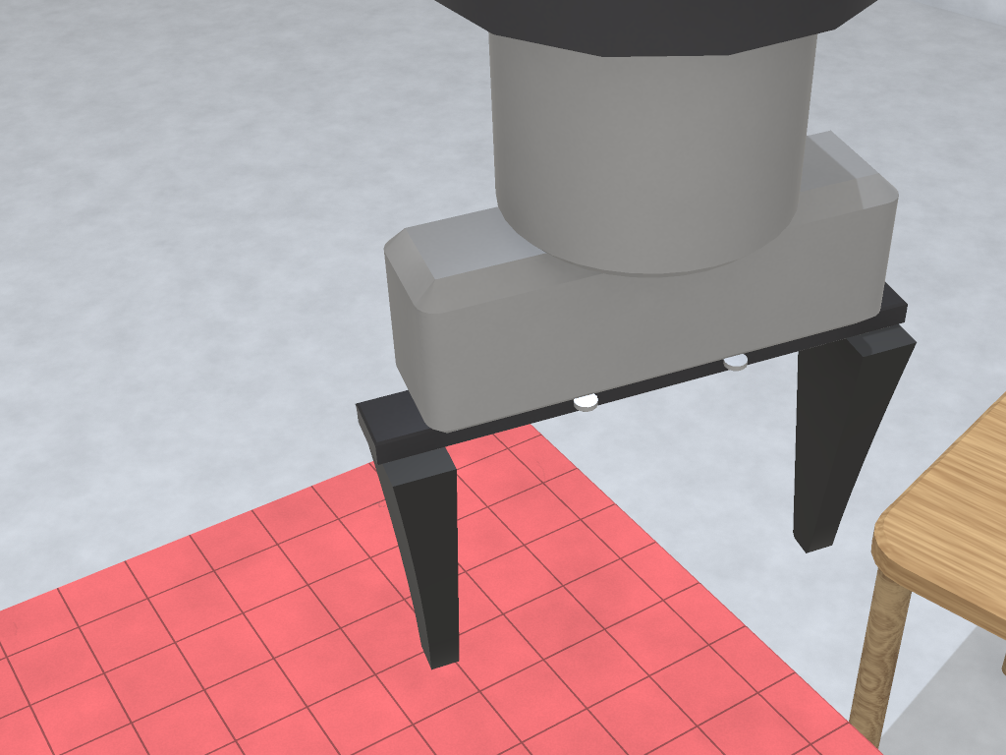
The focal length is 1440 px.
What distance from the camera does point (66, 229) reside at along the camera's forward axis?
93.87 inches

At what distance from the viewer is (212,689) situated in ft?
2.020

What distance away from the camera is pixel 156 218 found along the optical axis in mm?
2408

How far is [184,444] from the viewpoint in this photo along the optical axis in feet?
6.309

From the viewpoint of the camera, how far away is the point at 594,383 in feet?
0.942

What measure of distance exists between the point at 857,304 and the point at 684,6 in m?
0.107

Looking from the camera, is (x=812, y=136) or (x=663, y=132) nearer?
(x=663, y=132)

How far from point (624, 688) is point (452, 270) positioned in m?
0.384

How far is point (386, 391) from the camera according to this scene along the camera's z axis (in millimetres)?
2011

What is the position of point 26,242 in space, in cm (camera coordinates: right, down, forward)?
(-77.8, -22.0, 235.3)

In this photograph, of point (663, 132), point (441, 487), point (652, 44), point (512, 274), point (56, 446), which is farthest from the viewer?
point (56, 446)

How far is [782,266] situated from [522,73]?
2.86 inches

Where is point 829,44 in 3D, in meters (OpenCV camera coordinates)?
(0.665, -0.677, 2.935)

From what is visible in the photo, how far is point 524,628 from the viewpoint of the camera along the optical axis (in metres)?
0.641

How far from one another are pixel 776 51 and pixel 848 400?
10.8 centimetres

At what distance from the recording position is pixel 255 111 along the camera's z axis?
8.951 ft

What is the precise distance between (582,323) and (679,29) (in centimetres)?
7.5

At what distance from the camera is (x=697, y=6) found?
212 mm

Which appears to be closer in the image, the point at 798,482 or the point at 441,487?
the point at 441,487

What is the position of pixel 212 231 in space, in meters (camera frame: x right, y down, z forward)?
(-0.477, -0.240, 2.372)

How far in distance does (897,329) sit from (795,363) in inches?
69.45

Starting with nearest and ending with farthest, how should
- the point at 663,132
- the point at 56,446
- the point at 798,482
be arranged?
the point at 663,132, the point at 798,482, the point at 56,446

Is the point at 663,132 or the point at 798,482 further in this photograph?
the point at 798,482
